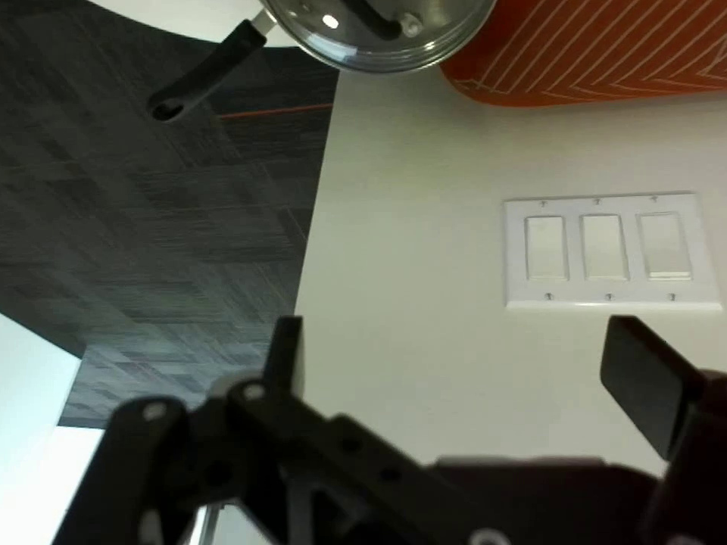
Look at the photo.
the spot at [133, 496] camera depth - 8.4 centimeters.
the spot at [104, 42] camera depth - 155.7 centimeters.
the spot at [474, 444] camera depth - 42.1 centimeters.
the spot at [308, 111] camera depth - 172.5 centimeters.
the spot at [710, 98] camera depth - 54.1 centimeters.
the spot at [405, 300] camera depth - 49.5 centimeters.
